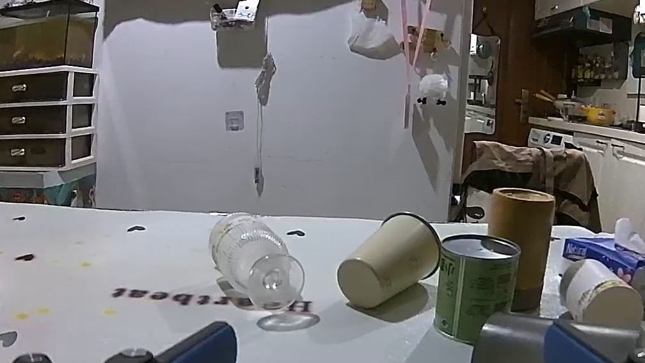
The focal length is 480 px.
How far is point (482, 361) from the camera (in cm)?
31.8
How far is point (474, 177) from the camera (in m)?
1.414
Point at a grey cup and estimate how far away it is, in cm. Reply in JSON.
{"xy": [519, 362], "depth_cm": 30.5}
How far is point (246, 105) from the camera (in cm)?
131.2
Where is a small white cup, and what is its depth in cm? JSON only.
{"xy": [602, 290], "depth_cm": 38.7}
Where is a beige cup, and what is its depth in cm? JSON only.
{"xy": [390, 259], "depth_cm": 46.9}
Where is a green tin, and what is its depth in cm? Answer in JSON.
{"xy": [477, 287], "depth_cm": 39.9}
